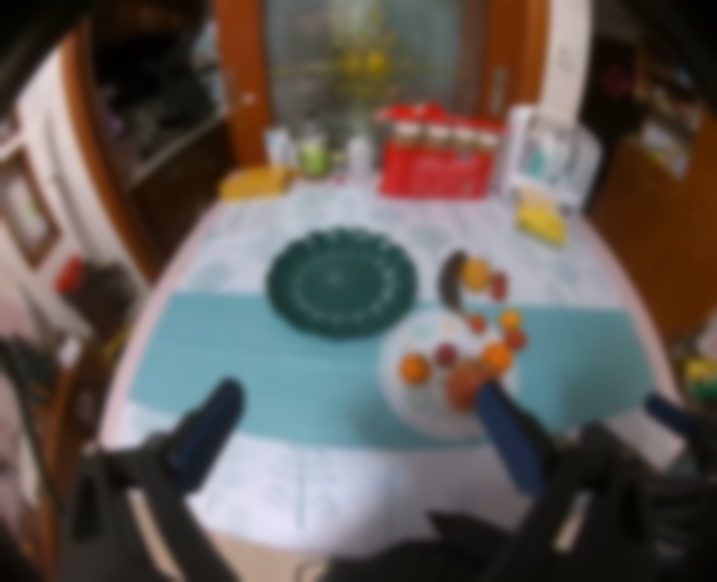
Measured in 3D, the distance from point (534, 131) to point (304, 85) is 64.8 cm.
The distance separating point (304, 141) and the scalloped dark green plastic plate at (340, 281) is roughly 44.0 cm.
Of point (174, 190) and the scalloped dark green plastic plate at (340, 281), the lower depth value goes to the scalloped dark green plastic plate at (340, 281).
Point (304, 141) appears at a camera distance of 62.4 cm.
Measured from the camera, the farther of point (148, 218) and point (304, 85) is point (148, 218).
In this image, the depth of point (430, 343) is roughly 38.5 cm.
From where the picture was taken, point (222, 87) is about 167.9 cm away.
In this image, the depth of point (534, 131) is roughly 52.1 cm.
